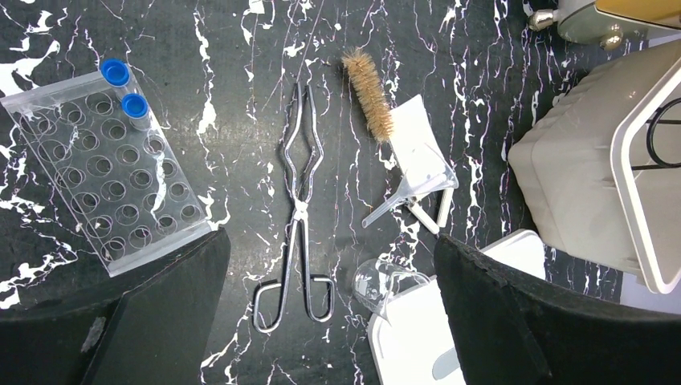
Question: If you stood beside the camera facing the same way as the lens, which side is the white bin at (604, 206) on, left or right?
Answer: right

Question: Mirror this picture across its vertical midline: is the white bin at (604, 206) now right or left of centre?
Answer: left

